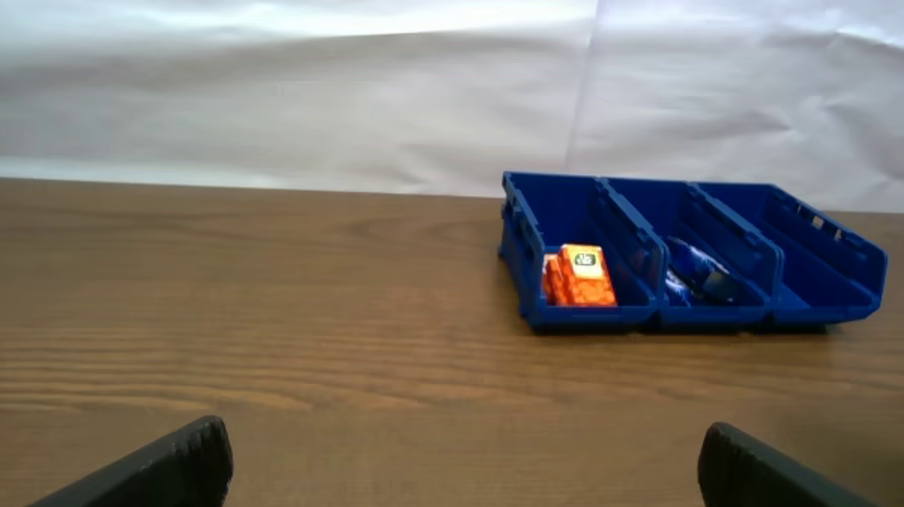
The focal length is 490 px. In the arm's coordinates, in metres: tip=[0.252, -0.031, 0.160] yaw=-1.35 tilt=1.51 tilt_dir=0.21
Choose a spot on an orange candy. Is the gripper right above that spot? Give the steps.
Orange candy: pixel (580, 276)
Spot straight below the gripper: below the image
Error right in the image ≈ 0.097 m
Error up in the image ≈ 0.281 m
Image right, in the arm's axes = (cos(yaw), sin(yaw)) = (cos(-1.35), sin(-1.35)) = (0.219, -0.976)
Image up, in the arm's axes = (-sin(yaw), cos(yaw)) = (0.976, 0.219)
Move = error right · image right + error up · image up = 0.097 · (0.219, -0.976) + 0.281 · (0.976, 0.219) = (0.295, -0.033) m
Target = tip + move = (0.252, -0.031) + (0.295, -0.033) = (0.547, -0.064) m
Distance to move = √(0.295² + (-0.033)²) = 0.297 m
Lined up (within 0.02 m)? 0.297 ≥ 0.02, so no
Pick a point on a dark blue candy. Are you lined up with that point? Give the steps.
Dark blue candy: pixel (700, 281)
Spot straight below the gripper: below the image
Error right in the image ≈ 0.207 m
Error up in the image ≈ 0.304 m
Image right, in the arm's axes = (cos(yaw), sin(yaw)) = (cos(-1.35), sin(-1.35)) = (0.219, -0.976)
Image up, in the arm's axes = (-sin(yaw), cos(yaw)) = (0.976, 0.219)
Move = error right · image right + error up · image up = 0.207 · (0.219, -0.976) + 0.304 · (0.976, 0.219) = (0.342, -0.135) m
Target = tip + move = (0.252, -0.031) + (0.342, -0.135) = (0.594, -0.166) m
Distance to move = √(0.342² + (-0.135)²) = 0.368 m
Lined up (within 0.02 m)? 0.368 ≥ 0.02, so no
